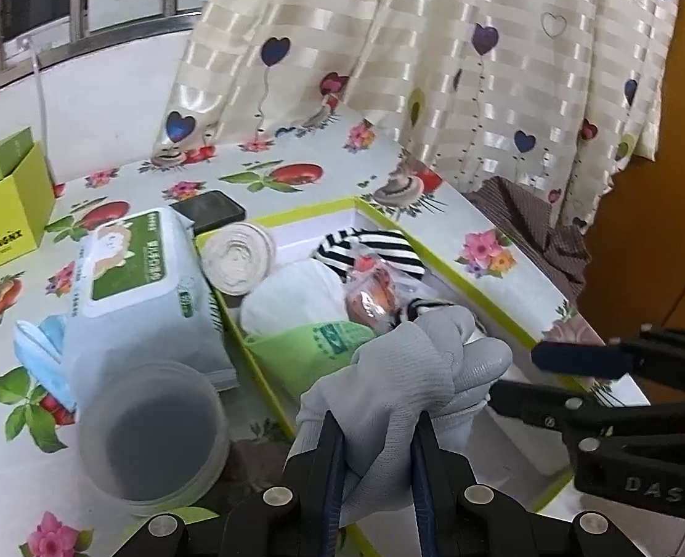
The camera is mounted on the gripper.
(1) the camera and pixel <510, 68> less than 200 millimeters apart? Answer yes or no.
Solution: No
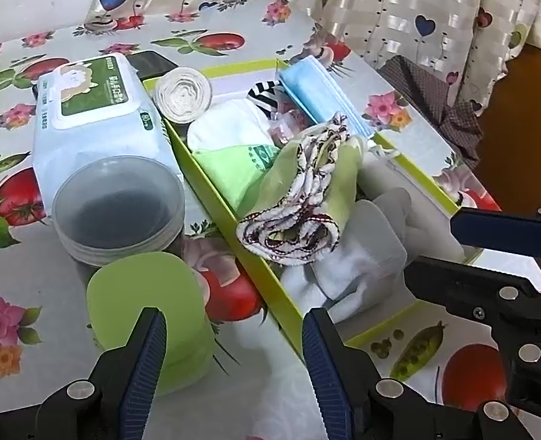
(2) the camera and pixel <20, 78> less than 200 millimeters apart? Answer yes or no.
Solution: No
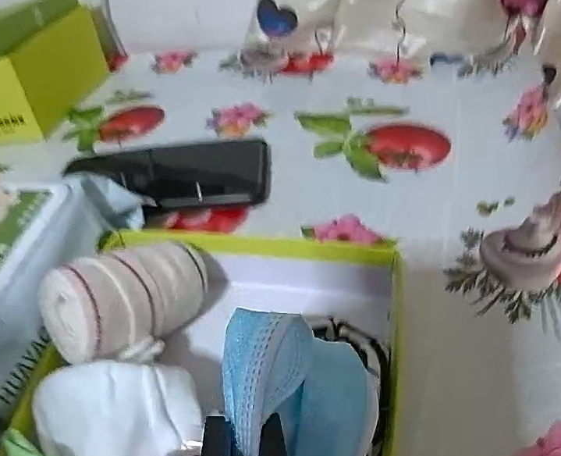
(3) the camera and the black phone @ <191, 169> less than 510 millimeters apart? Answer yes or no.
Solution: Yes
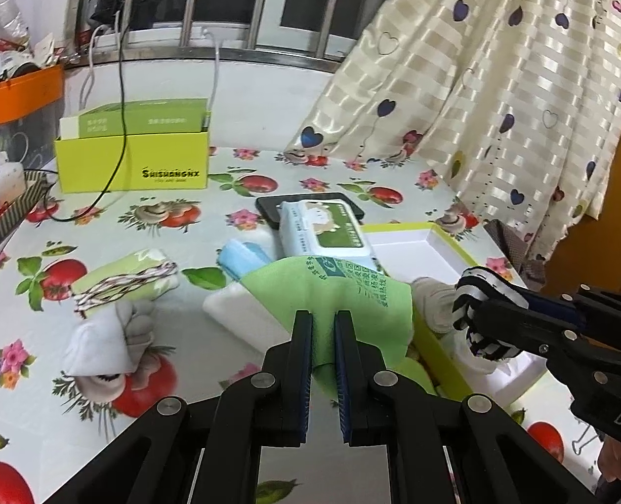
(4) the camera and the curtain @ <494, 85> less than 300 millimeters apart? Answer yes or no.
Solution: No
